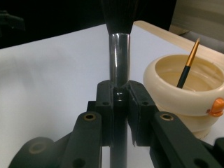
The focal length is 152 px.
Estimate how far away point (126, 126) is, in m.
0.10
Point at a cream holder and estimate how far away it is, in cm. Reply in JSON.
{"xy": [187, 101], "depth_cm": 16.1}
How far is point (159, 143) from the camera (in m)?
0.07
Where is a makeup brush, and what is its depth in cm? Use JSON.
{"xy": [119, 66], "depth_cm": 8.6}
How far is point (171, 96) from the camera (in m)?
0.17
